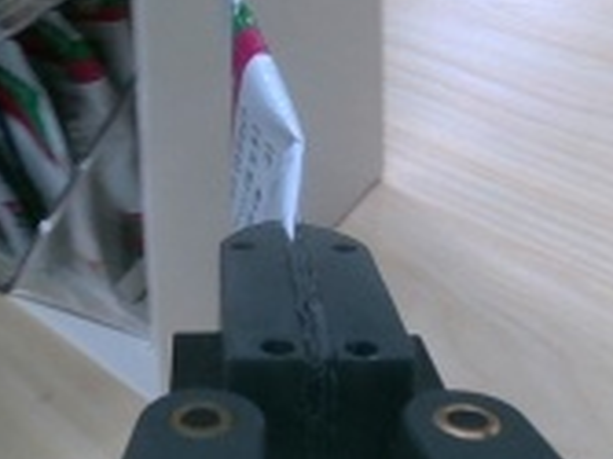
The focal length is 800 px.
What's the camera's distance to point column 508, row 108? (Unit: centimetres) 33.0
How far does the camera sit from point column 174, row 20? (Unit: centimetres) 18.1
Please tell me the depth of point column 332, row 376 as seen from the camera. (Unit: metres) 0.080
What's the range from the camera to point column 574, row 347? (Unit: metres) 0.249
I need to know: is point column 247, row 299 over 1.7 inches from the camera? Yes.
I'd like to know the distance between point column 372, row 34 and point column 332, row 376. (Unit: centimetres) 19.6
